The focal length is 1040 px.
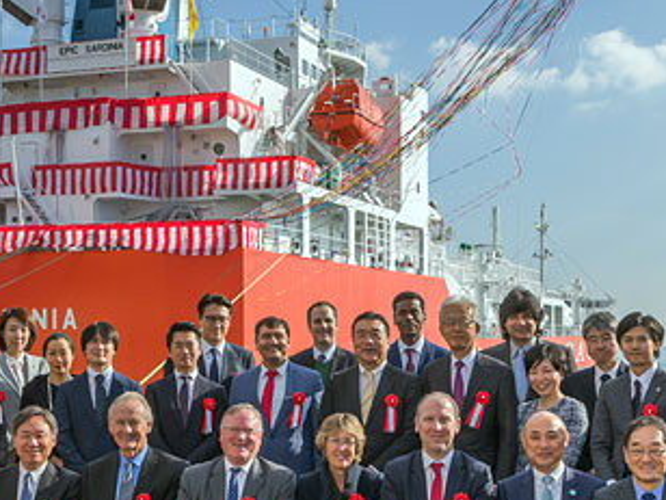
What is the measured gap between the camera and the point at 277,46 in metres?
22.1

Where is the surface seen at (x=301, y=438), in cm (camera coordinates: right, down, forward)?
(-16, 98, 539)

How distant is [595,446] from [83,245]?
41.2 feet

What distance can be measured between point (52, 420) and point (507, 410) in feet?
7.17

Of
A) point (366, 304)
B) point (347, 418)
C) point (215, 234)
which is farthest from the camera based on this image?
point (366, 304)

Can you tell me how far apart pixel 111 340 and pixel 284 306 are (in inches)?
419

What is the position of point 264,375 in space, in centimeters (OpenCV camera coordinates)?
(-36, 67, 554)

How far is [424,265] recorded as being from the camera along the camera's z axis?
22327 mm

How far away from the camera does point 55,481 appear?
15.8 ft

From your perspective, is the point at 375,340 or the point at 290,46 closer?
the point at 375,340

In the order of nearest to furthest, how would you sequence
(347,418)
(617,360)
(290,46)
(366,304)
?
(347,418)
(617,360)
(366,304)
(290,46)

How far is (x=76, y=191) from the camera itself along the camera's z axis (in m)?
17.9

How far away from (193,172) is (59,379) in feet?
40.2

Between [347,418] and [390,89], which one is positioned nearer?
[347,418]

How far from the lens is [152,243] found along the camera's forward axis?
52.8ft

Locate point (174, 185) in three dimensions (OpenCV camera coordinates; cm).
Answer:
(-280, -113, 1858)

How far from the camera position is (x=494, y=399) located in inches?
204

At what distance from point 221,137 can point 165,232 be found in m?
3.25

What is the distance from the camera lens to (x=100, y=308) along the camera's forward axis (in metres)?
16.2

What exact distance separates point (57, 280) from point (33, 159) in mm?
3350

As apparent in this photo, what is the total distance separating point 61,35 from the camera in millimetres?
21135

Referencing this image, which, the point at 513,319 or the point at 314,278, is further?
the point at 314,278

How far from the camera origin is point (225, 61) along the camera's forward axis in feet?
63.2
